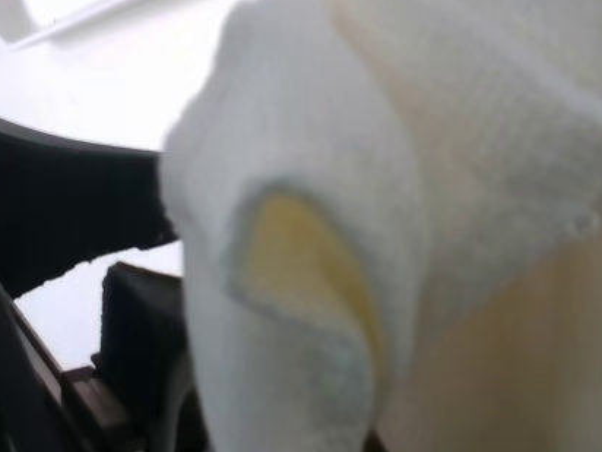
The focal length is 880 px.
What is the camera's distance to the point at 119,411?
143mm

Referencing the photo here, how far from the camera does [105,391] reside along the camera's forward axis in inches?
5.80

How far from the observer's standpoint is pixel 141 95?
11.54 inches

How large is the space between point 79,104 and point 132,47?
0.057 m

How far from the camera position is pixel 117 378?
14.8 centimetres

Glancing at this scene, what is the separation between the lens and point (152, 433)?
0.140 metres

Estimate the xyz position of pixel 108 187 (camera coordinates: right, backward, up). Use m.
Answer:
(-0.048, -0.219, 0.010)

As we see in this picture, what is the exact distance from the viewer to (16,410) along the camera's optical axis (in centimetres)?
13.3

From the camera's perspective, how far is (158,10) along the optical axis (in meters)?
0.270

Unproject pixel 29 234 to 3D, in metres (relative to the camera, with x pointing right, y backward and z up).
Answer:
(-0.066, -0.211, -0.002)

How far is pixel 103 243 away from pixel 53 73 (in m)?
0.152

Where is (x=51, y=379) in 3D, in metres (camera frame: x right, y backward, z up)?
(-0.041, -0.144, -0.025)

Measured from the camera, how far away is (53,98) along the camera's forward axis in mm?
359

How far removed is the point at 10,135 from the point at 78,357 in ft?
0.713

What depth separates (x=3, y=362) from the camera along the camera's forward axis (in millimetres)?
138

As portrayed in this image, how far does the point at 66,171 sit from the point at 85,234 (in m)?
0.019

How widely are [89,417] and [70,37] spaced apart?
0.223m
